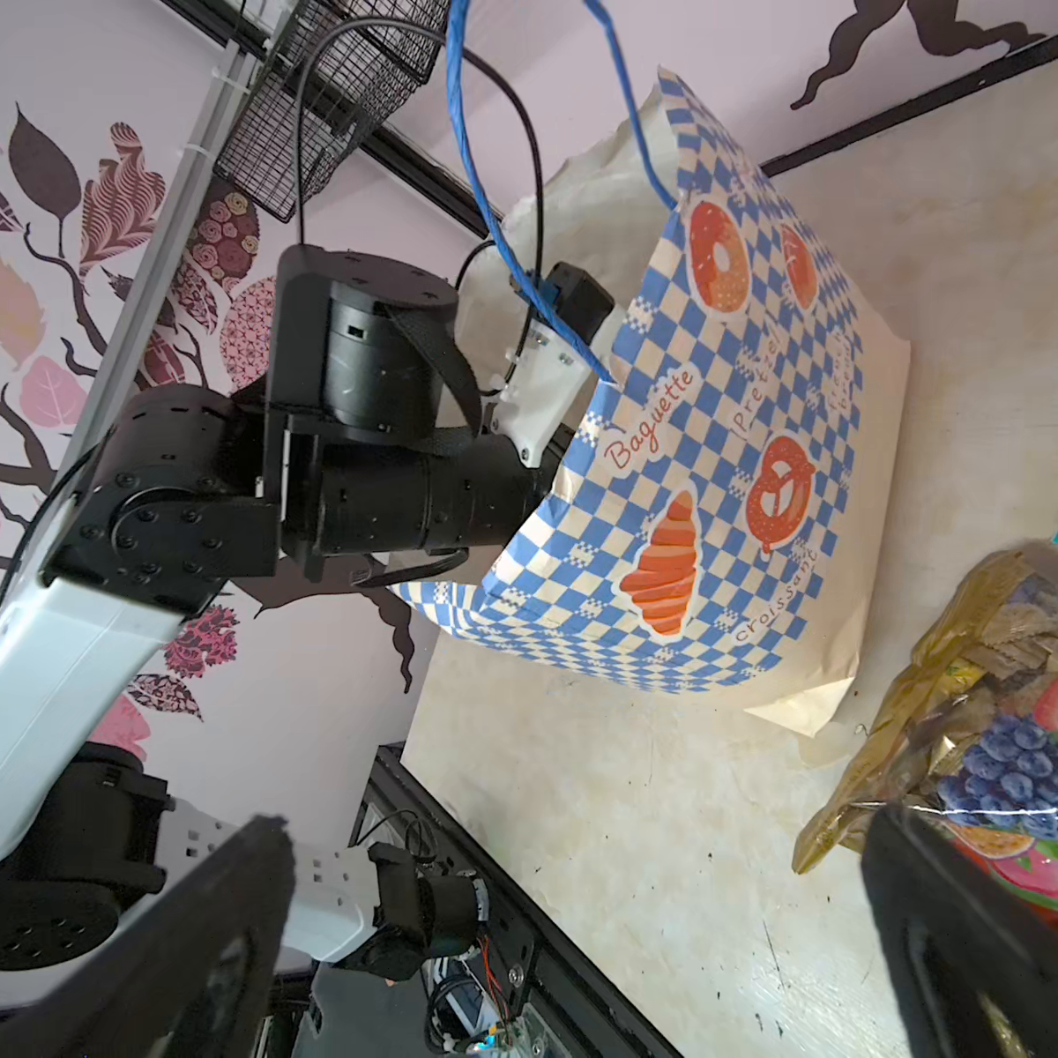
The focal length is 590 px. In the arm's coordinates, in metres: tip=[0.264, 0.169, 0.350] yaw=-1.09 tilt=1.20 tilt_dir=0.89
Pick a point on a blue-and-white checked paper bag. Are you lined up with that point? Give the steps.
Blue-and-white checked paper bag: at (756, 358)
Spot straight below the gripper: (1046, 890)
Error right in the image ≈ -0.012 m
Error up in the image ≈ 0.200 m
Image right, in the arm's axes = (cos(yaw), sin(yaw)) = (cos(-1.09), sin(-1.09)) = (0.462, -0.887)
Image up, in the arm's axes = (-sin(yaw), cos(yaw)) = (0.887, 0.462)
Move = error right × image right + error up × image up = -0.012 × (0.462, -0.887) + 0.200 × (0.887, 0.462) = (0.172, 0.103) m
Goal = tip + move = (0.264, 0.169) + (0.172, 0.103) = (0.436, 0.272) m
Distance to move = √(0.172² + 0.103²) = 0.200 m
Lined up (within 0.02 m)? 0.200 ≥ 0.02, so no
